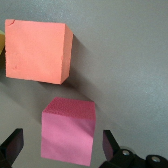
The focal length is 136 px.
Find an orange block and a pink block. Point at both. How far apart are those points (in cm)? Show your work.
Orange block: pixel (37, 52), depth ≈ 13.6 cm
Pink block: pixel (68, 135), depth ≈ 15.0 cm
Difference in the image plane ≈ 9.3 cm
Depth difference = 15.0 - 13.6 = 1.4 cm
Distance = √(difference in the image plane² + depth difference²) = √(9.3² + 1.4²) = 9.4 cm
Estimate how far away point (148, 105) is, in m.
0.191
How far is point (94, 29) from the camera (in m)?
0.179
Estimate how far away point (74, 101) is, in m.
0.196
